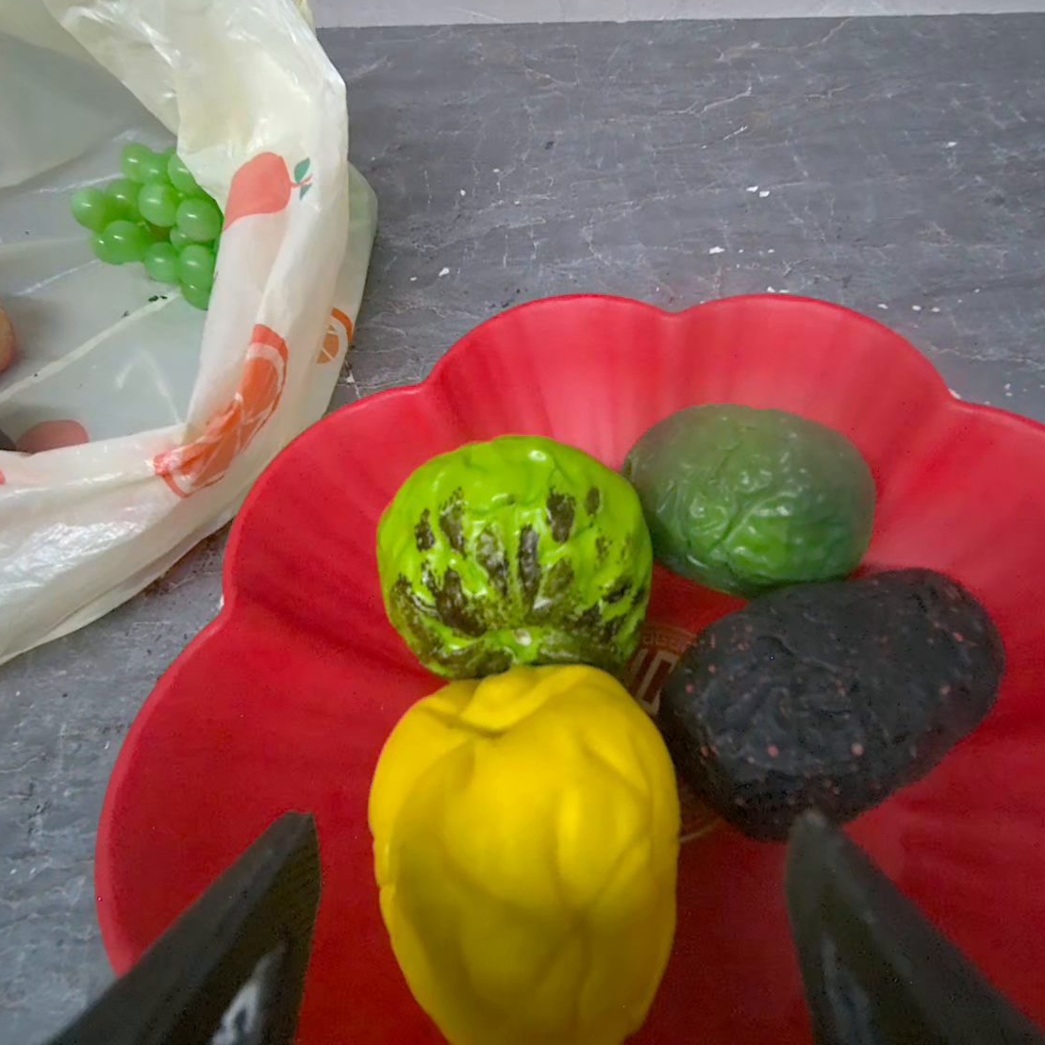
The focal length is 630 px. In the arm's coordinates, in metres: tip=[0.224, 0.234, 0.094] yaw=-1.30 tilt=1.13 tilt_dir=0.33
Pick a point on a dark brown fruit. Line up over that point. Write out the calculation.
Dark brown fruit: at (830, 688)
Going straight down, the gripper lands at: (565, 866)
Gap right in the picture ≈ 0.058 m
Gap up in the picture ≈ 0.033 m
Picture right, in the arm's axes = (cos(yaw), sin(yaw)) = (cos(-1.30), sin(-1.30)) = (0.267, -0.964)
Picture up, in the arm's axes = (-sin(yaw), cos(yaw)) = (0.964, 0.267)
Move = gap right · picture right + gap up · picture up = 0.058 · (0.267, -0.964) + 0.033 · (0.964, 0.267) = (0.047, -0.047) m
New position = tip + move = (0.224, 0.234) + (0.047, -0.047) = (0.271, 0.187) m
Distance to move = √(0.047² + (-0.047)²) = 0.066 m
Lined up before moving (within 0.02 m)? 0.066 ≥ 0.02, so no
